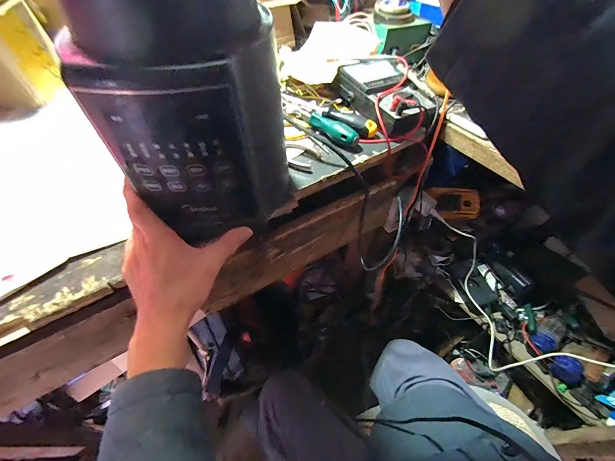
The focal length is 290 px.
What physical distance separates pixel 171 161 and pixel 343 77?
366 millimetres

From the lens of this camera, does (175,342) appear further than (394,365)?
No

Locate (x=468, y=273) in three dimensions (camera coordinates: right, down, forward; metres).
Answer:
(0.384, 0.104, 0.684)

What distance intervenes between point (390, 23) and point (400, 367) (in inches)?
26.28

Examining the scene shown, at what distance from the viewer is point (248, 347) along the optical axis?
801mm

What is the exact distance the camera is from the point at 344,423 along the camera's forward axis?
20.25 inches

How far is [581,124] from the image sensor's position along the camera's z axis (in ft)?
0.579

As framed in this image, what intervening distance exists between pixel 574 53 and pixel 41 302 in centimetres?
49.7

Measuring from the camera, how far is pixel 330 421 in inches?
20.32

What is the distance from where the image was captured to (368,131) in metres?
0.463

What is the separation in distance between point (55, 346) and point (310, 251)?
0.384 meters

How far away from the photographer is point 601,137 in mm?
172

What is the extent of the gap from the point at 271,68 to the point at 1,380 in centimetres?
49.8

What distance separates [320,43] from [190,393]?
1.960 ft

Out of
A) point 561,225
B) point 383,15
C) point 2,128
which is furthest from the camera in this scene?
point 383,15

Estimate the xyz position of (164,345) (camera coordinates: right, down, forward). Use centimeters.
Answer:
(-12.9, 10.4, 25.9)

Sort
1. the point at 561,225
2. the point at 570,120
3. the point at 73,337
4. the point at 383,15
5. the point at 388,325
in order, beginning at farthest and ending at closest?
the point at 388,325 → the point at 383,15 → the point at 73,337 → the point at 561,225 → the point at 570,120

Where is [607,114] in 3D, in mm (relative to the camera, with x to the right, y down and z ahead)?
(175, -68, 167)

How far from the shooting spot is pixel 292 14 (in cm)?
59.1

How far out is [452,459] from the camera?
1.266 ft

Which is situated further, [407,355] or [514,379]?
[514,379]

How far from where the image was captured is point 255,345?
810mm
